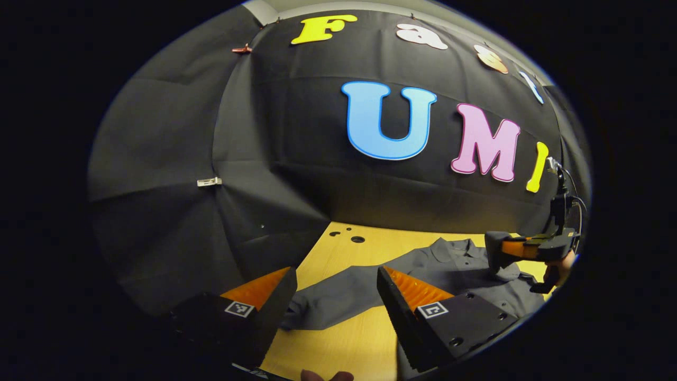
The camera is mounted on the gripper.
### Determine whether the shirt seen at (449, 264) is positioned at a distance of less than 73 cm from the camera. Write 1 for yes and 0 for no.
1

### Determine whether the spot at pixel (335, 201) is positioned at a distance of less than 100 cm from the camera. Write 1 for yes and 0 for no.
1

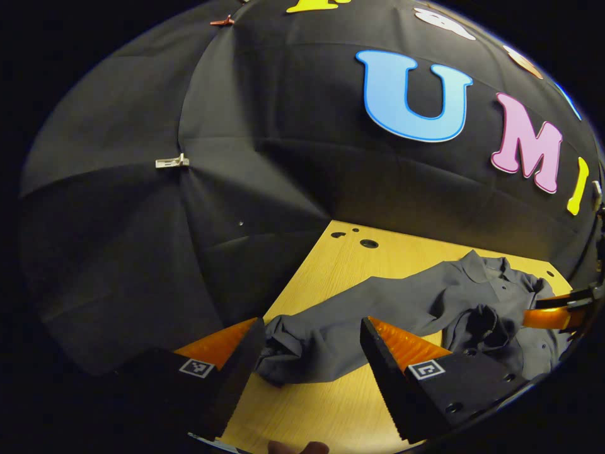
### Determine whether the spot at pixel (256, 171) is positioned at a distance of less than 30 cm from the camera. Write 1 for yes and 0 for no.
0

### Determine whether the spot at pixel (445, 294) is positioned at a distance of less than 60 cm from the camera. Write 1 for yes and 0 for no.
1

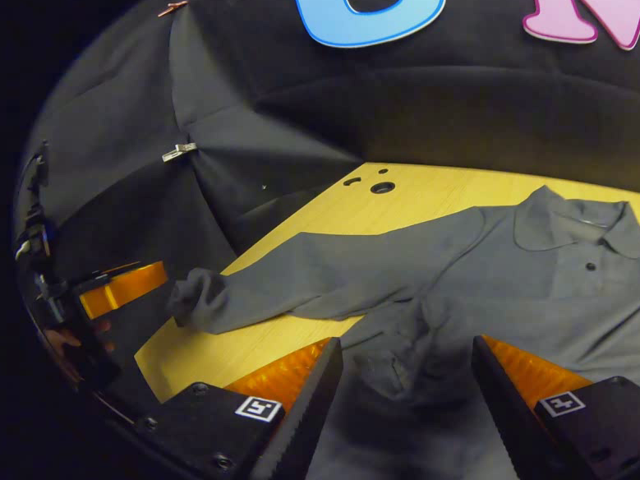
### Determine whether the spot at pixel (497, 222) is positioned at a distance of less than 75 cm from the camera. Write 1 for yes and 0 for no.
1

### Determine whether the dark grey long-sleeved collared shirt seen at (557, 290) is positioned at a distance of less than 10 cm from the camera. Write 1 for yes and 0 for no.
0

